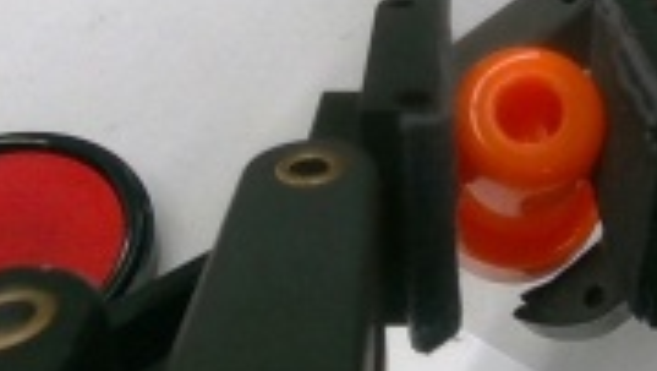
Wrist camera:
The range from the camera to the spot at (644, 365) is 19.9 cm.
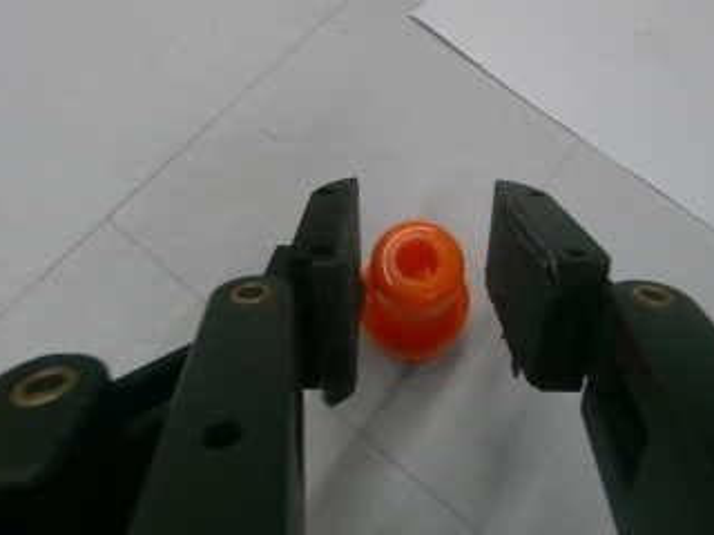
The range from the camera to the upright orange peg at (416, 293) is 8.9 cm.
